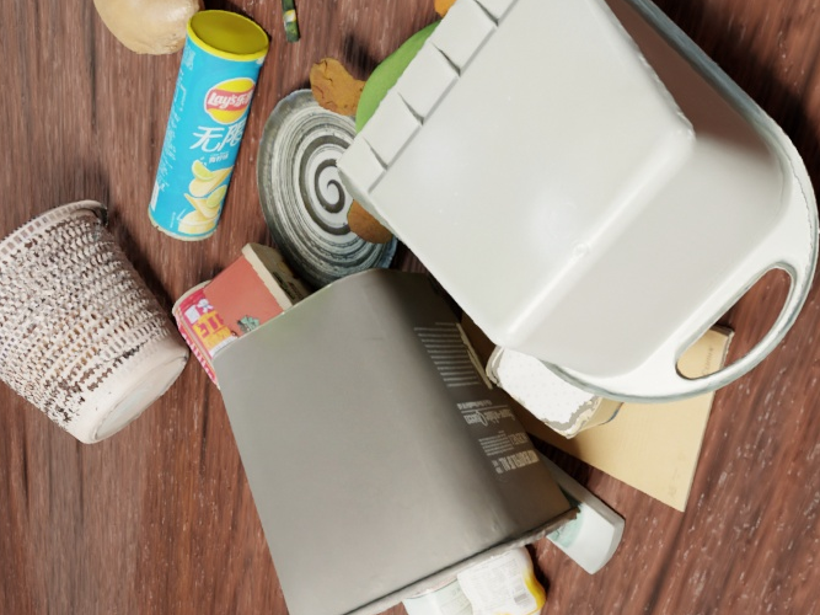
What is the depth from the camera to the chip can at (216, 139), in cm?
103.2
